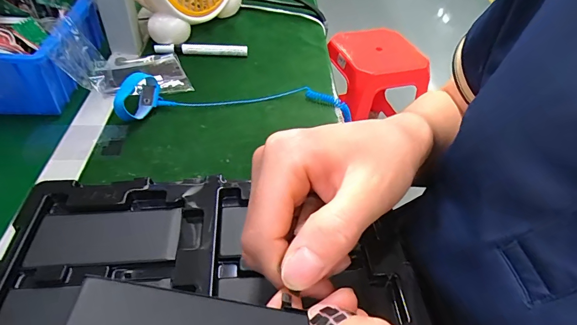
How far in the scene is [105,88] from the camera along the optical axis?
0.464 meters

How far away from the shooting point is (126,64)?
53.2 cm

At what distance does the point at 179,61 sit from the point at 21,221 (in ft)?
1.127

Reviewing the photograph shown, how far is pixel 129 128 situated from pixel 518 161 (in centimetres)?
40.5

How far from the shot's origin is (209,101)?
493mm

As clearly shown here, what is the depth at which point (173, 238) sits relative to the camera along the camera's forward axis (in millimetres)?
272

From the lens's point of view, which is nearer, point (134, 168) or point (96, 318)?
point (96, 318)

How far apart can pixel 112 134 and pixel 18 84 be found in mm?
117

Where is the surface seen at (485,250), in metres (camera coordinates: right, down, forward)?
(0.097, 0.043, 0.179)

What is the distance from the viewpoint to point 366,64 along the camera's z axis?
120.7 cm

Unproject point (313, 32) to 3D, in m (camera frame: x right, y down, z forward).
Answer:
(0.046, -0.238, 0.667)

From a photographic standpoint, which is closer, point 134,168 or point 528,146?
point 528,146

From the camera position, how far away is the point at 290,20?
68.5 centimetres

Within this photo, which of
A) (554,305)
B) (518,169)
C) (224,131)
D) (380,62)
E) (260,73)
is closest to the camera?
(554,305)

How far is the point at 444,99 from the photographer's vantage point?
0.361 metres

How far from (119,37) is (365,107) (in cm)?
80.3

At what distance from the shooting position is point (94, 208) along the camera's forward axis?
272 mm

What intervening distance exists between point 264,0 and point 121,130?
41.7 cm

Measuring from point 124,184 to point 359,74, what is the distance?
101.0 centimetres

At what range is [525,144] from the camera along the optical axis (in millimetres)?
176

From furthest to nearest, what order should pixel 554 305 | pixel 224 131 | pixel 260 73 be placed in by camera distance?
1. pixel 260 73
2. pixel 224 131
3. pixel 554 305

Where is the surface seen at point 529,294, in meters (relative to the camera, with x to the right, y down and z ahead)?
(0.105, 0.058, 0.159)

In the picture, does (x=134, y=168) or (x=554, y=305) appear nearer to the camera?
(x=554, y=305)
